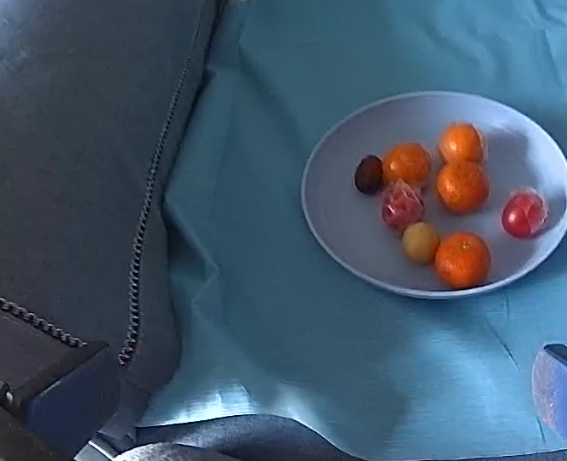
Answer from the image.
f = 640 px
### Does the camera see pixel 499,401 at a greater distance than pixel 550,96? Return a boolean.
False

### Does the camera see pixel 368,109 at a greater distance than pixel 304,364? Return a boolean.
True

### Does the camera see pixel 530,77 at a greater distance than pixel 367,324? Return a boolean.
True

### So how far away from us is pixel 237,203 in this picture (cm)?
Around 48.9 cm.

